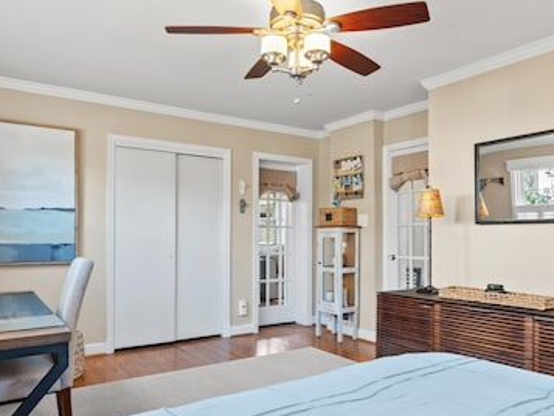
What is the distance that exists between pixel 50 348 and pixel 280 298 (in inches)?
164

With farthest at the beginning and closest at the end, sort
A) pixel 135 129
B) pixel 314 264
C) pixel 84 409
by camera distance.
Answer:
pixel 314 264
pixel 135 129
pixel 84 409

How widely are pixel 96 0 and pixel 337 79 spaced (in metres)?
2.02

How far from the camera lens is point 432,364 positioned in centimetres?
174

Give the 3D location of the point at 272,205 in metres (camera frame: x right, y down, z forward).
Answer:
(-0.05, -0.02, 6.00)

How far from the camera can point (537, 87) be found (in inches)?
132

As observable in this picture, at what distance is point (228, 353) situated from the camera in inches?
182

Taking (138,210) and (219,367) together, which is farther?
(138,210)

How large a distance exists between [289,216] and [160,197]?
1.76 m

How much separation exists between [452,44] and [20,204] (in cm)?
377

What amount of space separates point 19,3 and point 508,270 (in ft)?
12.0

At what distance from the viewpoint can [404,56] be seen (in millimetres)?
3589

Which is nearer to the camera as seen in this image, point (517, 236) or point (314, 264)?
point (517, 236)

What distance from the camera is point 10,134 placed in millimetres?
4306

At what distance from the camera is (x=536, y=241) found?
3.30 metres

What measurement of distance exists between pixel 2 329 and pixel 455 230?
10.6 ft

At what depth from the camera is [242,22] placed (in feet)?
10.2

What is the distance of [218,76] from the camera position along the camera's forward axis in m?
4.14

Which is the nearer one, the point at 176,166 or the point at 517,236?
the point at 517,236

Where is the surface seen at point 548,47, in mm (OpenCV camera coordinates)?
(1882, -1105, 3262)

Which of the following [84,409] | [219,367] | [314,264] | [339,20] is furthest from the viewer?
[314,264]

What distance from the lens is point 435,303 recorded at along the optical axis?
3411 mm

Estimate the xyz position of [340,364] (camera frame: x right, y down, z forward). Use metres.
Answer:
(0.58, 1.40, 4.18)
